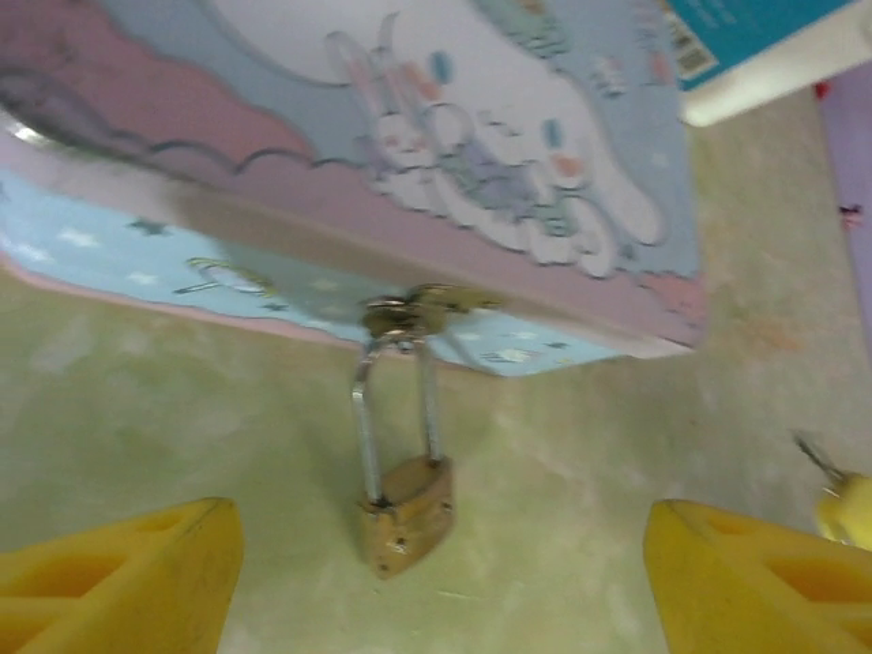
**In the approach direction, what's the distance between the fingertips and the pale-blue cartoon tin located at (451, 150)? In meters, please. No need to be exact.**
0.04 m

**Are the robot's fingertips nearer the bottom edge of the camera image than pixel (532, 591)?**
no

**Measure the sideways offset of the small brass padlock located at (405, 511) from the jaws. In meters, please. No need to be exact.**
left by 0.01 m

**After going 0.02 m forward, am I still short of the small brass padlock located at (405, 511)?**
yes

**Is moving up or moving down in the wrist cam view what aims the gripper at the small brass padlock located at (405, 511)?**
down

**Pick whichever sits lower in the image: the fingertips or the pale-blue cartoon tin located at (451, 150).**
the fingertips

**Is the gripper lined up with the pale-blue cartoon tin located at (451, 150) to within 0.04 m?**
no

